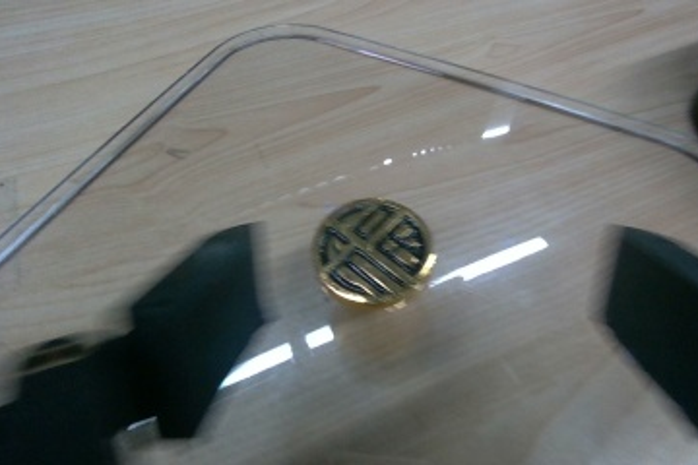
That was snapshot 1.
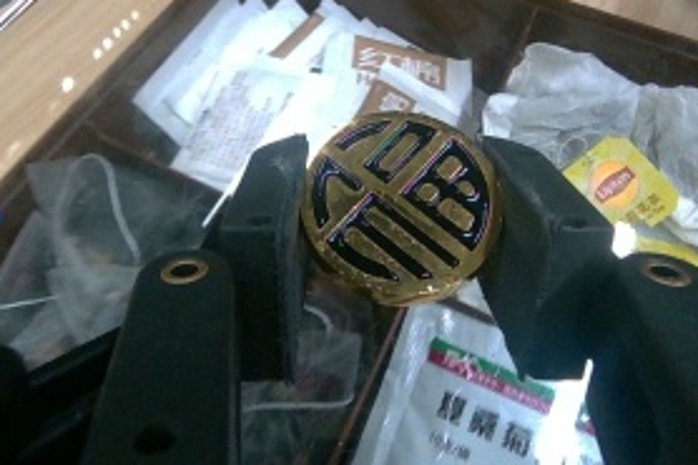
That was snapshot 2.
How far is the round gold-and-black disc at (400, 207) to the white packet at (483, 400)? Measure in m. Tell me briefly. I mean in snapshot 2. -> The distance is about 0.085 metres.
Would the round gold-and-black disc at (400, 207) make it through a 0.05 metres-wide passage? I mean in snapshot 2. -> Yep
